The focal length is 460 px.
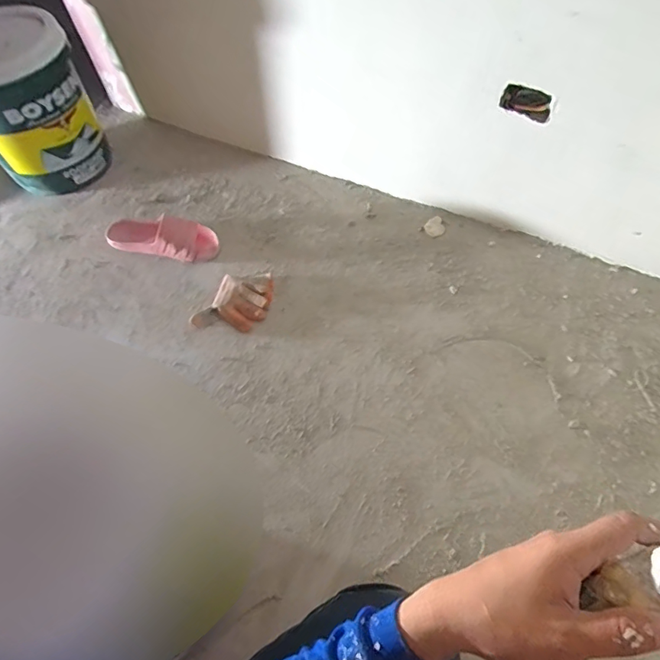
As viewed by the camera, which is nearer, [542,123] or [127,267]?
[542,123]

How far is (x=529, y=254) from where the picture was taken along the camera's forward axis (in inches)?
41.22

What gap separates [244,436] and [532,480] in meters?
0.522

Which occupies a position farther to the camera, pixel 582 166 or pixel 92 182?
pixel 92 182

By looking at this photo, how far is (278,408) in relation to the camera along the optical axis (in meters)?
0.879

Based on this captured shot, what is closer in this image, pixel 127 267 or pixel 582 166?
pixel 582 166

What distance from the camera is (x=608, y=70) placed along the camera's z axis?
772 millimetres

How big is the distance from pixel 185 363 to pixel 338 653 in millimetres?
734

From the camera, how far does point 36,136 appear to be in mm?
1133

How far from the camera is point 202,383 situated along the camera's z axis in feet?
3.045

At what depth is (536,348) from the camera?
0.911 meters

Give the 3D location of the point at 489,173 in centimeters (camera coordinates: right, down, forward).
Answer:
(36.2, -35.4, 103.8)

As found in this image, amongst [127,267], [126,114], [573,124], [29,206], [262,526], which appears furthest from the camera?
[126,114]

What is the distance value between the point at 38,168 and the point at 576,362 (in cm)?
133.6

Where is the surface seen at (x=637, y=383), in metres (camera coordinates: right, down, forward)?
(0.591, 0.103, 0.852)

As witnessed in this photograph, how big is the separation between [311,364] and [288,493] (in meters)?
0.255

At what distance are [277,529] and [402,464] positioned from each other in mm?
240

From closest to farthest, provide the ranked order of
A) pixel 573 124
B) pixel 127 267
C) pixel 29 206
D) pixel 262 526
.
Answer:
pixel 262 526, pixel 573 124, pixel 127 267, pixel 29 206

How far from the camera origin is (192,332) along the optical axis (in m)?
0.990

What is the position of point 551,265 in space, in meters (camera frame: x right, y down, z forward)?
(0.502, -0.145, 1.023)

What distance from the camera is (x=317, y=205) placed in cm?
120.4

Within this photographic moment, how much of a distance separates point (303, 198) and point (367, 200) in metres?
0.166

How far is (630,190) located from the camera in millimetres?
894
